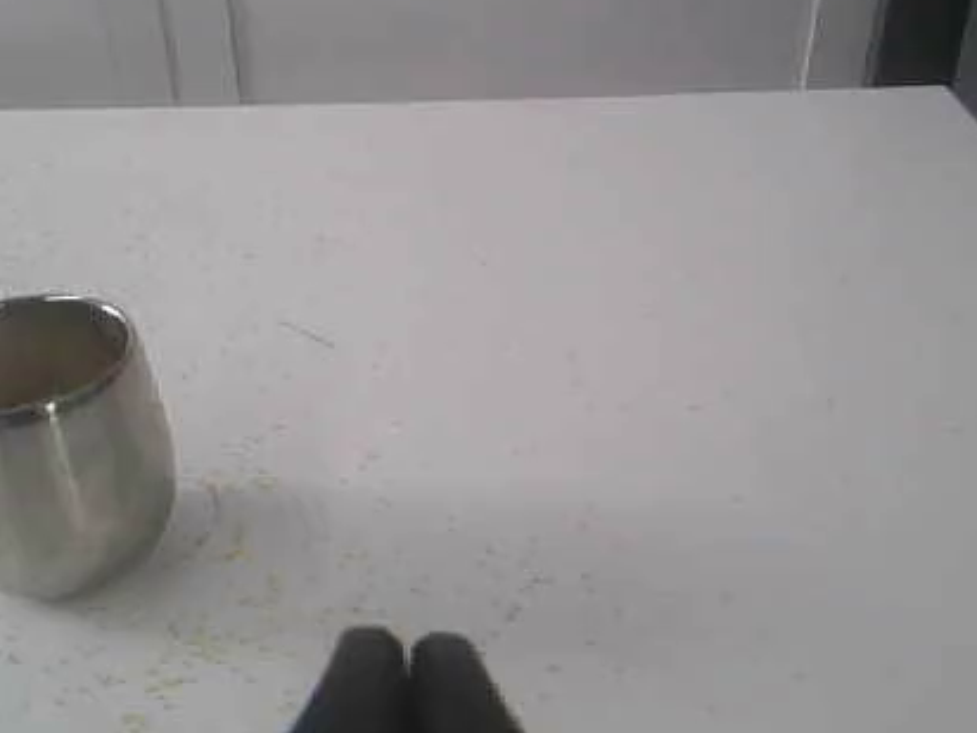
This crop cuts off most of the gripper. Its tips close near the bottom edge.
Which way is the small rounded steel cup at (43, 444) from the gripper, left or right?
left

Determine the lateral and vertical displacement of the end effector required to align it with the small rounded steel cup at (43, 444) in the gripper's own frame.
Go 3.9 in to the left and 2.0 in down.

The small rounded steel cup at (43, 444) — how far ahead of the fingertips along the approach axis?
Still 7.9 in.

